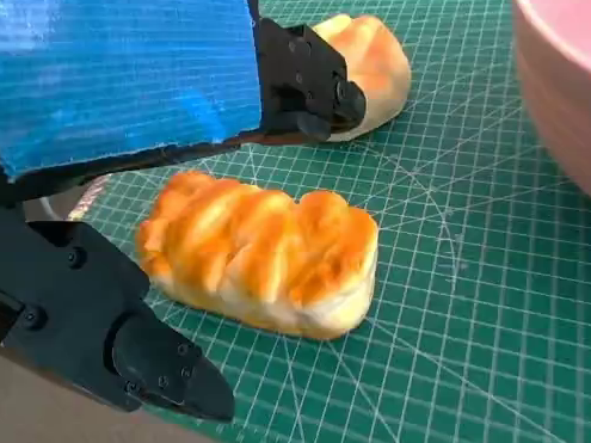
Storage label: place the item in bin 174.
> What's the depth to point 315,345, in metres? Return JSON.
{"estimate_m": 0.204}
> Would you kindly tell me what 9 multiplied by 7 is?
63
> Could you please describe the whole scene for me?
Two golden-brown bread loaves, which may be toys, rest on a green mat marked with pale lines. A black gripper with a blue covering on one jaw reaches in from the left. Part of a pink, rounded object shows at the right edge.
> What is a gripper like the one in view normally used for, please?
Grasping and moving objects.
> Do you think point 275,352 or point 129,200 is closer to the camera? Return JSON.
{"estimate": "point 275,352"}
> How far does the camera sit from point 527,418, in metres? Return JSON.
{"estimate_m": 0.174}
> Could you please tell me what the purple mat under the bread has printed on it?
The mat is green, with pale lines.
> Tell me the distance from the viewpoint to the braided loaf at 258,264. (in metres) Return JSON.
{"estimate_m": 0.187}
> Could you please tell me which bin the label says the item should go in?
The item should go in bin 174.
